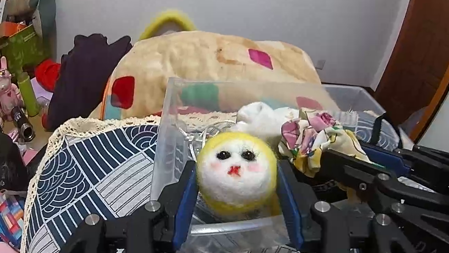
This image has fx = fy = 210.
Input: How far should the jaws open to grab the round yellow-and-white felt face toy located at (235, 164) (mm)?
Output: I'd estimate 41 mm.
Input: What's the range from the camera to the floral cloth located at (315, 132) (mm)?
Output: Its depth is about 134 mm.
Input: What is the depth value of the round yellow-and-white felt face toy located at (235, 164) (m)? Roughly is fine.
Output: That's 0.10 m.
